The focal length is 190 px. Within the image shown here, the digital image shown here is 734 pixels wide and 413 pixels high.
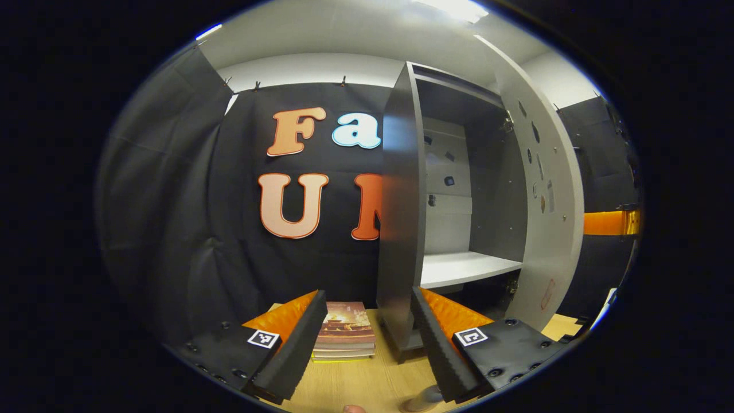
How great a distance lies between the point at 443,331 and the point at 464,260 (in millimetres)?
501

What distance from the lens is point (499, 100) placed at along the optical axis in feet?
1.29

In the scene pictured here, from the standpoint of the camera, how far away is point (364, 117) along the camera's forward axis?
0.79 m

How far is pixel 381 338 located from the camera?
0.48 metres

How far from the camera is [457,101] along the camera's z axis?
45.1cm

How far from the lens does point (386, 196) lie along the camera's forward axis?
566 mm

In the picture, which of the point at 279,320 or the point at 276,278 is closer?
the point at 279,320

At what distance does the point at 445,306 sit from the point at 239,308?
99.0 cm

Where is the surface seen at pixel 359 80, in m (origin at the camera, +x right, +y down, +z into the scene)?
(-0.040, -0.873, 0.825)

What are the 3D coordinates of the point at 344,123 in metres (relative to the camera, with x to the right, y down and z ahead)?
(-0.100, -0.466, 0.775)

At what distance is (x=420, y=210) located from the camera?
1.022 feet

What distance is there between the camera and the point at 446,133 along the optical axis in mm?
652

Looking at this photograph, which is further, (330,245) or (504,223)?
(330,245)

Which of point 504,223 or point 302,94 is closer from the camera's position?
point 504,223

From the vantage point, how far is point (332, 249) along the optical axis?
0.70 m

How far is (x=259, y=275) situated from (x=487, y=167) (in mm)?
1063

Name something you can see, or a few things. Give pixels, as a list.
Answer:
- table [355, 384]
- cabinet door [545, 189]

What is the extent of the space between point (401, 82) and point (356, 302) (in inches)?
32.38
